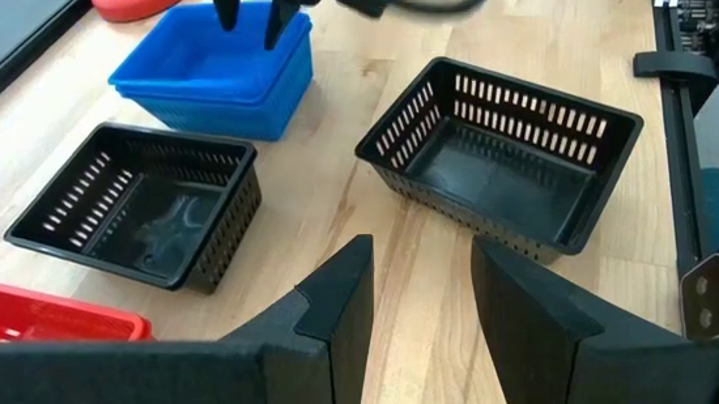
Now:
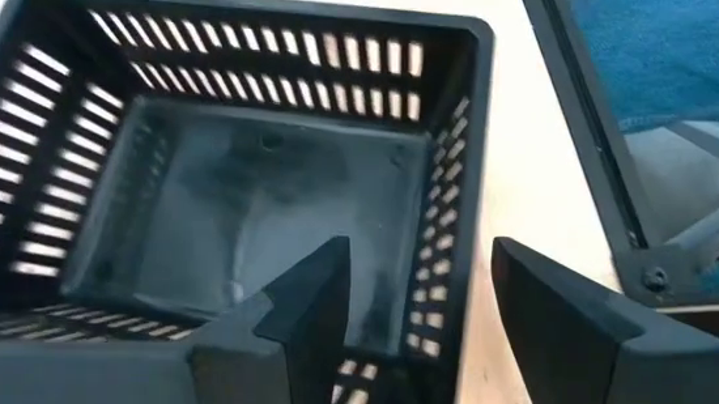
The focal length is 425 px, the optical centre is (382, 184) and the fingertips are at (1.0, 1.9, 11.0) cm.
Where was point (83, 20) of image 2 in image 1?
[450, 77]
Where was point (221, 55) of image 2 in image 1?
[504, 106]
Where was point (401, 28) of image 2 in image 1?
[600, 112]
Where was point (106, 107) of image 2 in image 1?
[435, 117]
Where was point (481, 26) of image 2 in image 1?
[639, 120]
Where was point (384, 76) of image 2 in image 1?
[582, 134]
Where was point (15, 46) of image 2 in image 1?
[424, 82]
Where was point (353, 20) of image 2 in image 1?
[578, 103]
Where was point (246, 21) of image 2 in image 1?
[527, 93]
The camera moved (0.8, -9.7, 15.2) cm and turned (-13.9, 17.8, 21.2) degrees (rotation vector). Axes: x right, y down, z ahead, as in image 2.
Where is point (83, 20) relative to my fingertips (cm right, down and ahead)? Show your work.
In image 1: (450, 77)
Lens distortion: small
Corrected for the turn = (450, 77) rotated by (13.9, -17.8, -21.2) degrees = (250, -37)
Parallax in x = 250 − 83 = 167 px
Pixels from centre = 250 − 382 = -132 px
Depth = (focal length × move right − pixels from centre × move ahead) / parallax = (425 × 0.8 − (-132) × 15.2) / 167 = (340 − (-2006.4)) / 167 = 2346.4 / 167 = 14.1 cm
Right of the camera ≈ -10.1 cm
Down from the camera ≈ -5.5 cm
From the fingertips = (right, down, depth) − fingertips = (-10.1, -5.5, 14.1) − (1.0, 1.9, 11.0) = (-11.1, -7.4, 3.1) cm
Would the fingertips close on that exact spot? no
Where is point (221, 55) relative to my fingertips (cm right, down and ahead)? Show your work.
In image 1: (504, 106)
Lens distortion: small
Corrected for the turn = (504, 106) rotated by (13.9, -17.8, -21.2) degrees = (318, -20)
Parallax in x = 318 − 221 = 97 px
Pixels from centre = 318 − 382 = -64 px
Depth = (focal length × move right − pixels from centre × move ahead) / parallax = (425 × 0.8 − (-64) × 15.2) / 97 = (340 − (-972.8)) / 97 = 1312.8 / 97 = 13.5 cm
Right of the camera = (x − centre x) × depth / focal length = (221 − 382) × 13.5 / 425 = -5.1 cm
Down from the camera = (y − centre y) × depth / focal length = (55 − 184) × 13.5 / 425 = -4.1 cm
From the fingertips = (right, down, depth) − fingertips = (-5.1, -4.1, 13.5) − (1.0, 1.9, 11.0) = (-6.1, -6.0, 2.5) cm
Would the fingertips close on that exact spot? no
